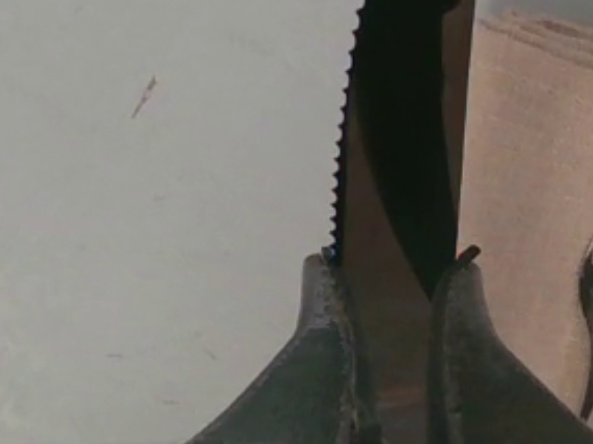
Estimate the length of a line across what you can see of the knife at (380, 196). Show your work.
True size ~ 1.8 cm
Opposite edges: (335, 193), (459, 203)
Apparent size = sqrt((459 - 335)**2 + (203 - 193)**2) = 124 px
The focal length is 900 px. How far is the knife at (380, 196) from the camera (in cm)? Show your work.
Depth = focal length * true size / apparent size = 900 * 1.8 / 124 = 13.1 cm
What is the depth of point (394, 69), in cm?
11.9
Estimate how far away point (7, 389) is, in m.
0.220
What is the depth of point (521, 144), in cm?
21.6
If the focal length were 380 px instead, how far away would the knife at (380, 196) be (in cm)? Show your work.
Depth = focal length * true size / apparent size = 380 * 1.8 / 124 = 5.5 cm
